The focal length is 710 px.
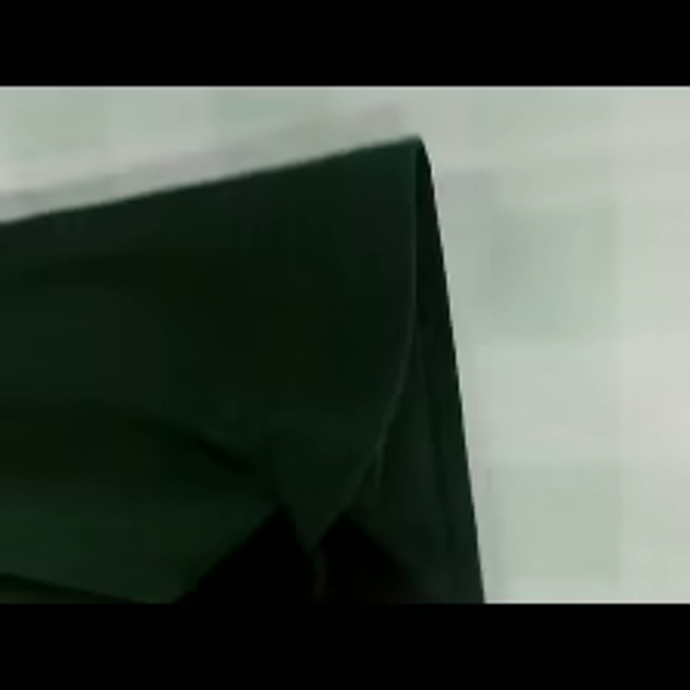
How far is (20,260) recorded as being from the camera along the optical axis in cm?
26.1

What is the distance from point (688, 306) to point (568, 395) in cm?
4.2

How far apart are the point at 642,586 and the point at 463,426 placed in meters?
0.074

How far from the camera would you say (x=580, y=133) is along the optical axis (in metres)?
0.207

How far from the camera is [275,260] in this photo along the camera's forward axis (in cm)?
23.8

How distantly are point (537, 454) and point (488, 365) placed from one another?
33 millimetres

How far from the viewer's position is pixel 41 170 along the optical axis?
262mm

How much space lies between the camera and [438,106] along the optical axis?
21.6 cm

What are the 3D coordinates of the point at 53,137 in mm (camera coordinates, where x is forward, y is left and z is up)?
(258, 89, 90)

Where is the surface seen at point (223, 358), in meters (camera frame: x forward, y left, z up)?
(0.245, 0.026, 0.009)

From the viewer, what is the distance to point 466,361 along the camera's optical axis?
230 millimetres

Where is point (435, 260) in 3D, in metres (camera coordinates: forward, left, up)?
(0.226, -0.044, 0.039)

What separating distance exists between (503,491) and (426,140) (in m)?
0.116

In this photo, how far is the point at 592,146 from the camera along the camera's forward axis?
20.6cm

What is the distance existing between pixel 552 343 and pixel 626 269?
3.0 centimetres

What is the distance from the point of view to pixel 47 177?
0.261m

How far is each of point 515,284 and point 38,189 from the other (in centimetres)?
17.5

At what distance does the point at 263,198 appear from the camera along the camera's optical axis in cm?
23.8
